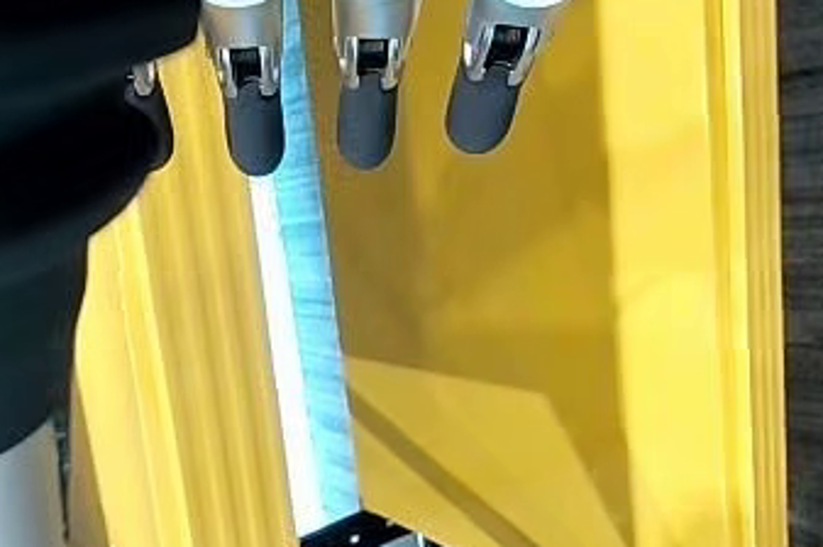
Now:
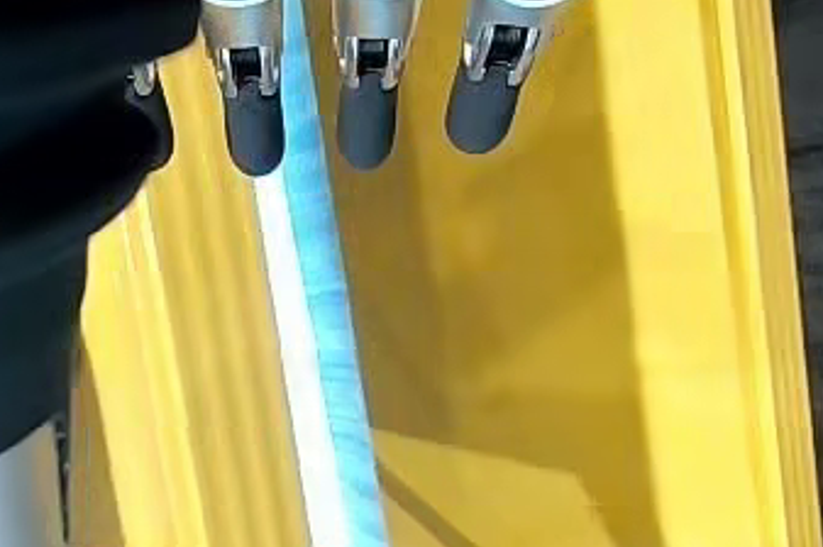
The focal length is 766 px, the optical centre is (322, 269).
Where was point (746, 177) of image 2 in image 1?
[739, 85]
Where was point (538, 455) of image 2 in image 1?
[512, 377]
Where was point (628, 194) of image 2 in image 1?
[618, 106]
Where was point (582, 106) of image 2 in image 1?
[576, 14]
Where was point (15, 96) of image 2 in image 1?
on the gripper
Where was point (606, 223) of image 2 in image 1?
[594, 138]
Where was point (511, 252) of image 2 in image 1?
[495, 171]
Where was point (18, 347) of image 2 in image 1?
on the gripper
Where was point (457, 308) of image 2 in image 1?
[438, 231]
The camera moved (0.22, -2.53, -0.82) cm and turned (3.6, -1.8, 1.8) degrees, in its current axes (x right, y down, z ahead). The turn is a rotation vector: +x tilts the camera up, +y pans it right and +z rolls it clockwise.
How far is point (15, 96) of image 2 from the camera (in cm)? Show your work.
Same point in image 1: it moves with the camera, so can't triangulate
Estimated depth ~ 5.1 cm
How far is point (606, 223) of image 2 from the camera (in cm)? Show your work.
Same point in image 1: (594, 138)
Lens distortion: small
With the camera's turn undone = (594, 138) rotated by (-3.6, 1.8, -1.8) degrees = (615, 177)
Disparity in y = 177 - 223 = -46 px
Pixels from centre = 177 - 269 = -92 px
Depth = (focal length * move down - pixels from centre * move ahead) / disparity = (766 * (-2.53) - (-92) * (-0.82)) / (-46) = (-1937.98 - 75.44) / (-46) = -2013.42 / (-46) = 43.8 cm
